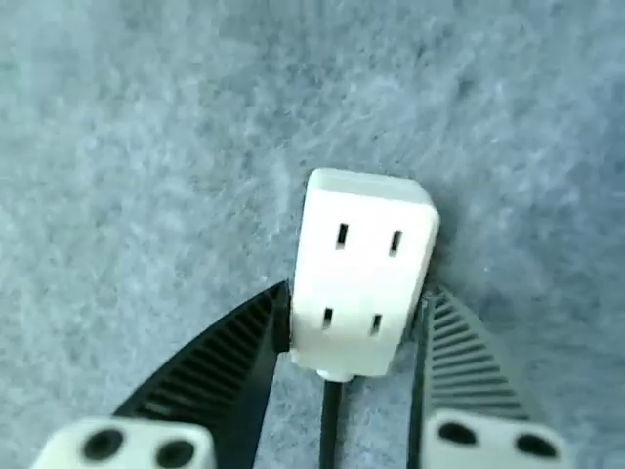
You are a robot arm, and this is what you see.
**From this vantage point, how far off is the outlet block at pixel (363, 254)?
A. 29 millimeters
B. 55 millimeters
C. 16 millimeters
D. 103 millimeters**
D

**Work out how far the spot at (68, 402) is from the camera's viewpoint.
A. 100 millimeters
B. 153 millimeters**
B

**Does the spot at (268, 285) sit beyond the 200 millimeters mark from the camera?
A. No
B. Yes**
A

